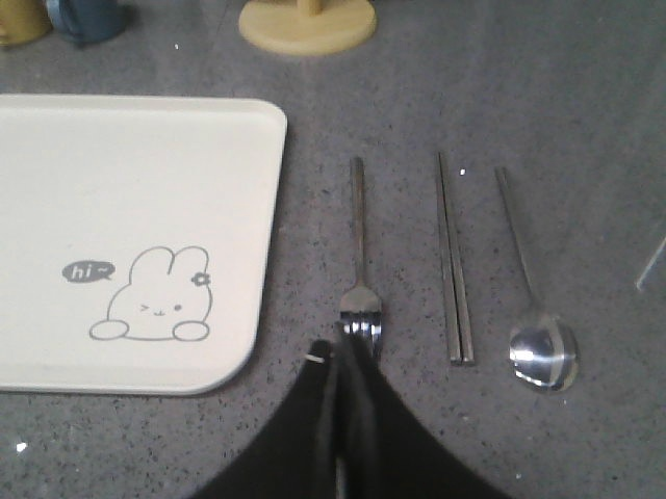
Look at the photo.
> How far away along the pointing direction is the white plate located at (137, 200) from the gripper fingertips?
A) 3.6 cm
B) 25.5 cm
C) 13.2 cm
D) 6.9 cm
B
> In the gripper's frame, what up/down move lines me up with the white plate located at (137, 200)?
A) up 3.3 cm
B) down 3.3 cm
B
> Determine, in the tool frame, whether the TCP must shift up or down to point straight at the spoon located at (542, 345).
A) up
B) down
B
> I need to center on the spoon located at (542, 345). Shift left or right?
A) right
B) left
A
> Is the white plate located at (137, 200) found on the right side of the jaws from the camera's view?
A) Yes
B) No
B
